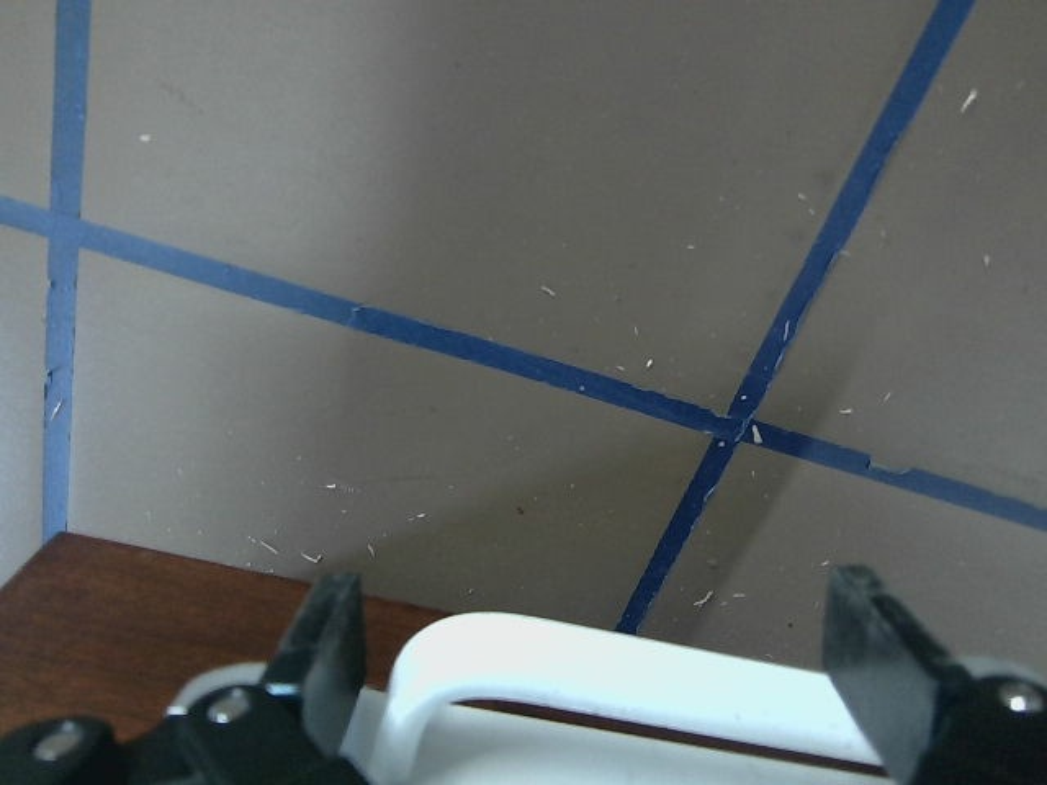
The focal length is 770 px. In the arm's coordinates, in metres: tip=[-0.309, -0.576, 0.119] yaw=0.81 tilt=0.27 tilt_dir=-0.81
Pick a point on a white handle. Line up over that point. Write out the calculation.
White handle: pixel (539, 663)
Going straight down, the gripper lands at: (580, 342)
Gap right in the picture ~ -0.011 m
Gap up in the picture ~ -0.012 m
Picture right, in the arm's axes = (cos(yaw), sin(yaw)) = (cos(0.81), sin(0.81)) = (0.689, 0.724)
Picture up, in the arm's axes = (-sin(yaw), cos(yaw)) = (-0.724, 0.689)
Move = gap right * picture right + gap up * picture up = -0.011 * (0.689, 0.724) + (-0.012) * (-0.724, 0.689) = (0.001, -0.016) m
New position = tip + move = (-0.309, -0.576) + (0.001, -0.016) = (-0.308, -0.592) m
Length of the move = sqrt(0.001**2 + (-0.016)**2) = 0.016 m
Lined up to begin with (within 0.02 m)? 0.016 < 0.02, so yes
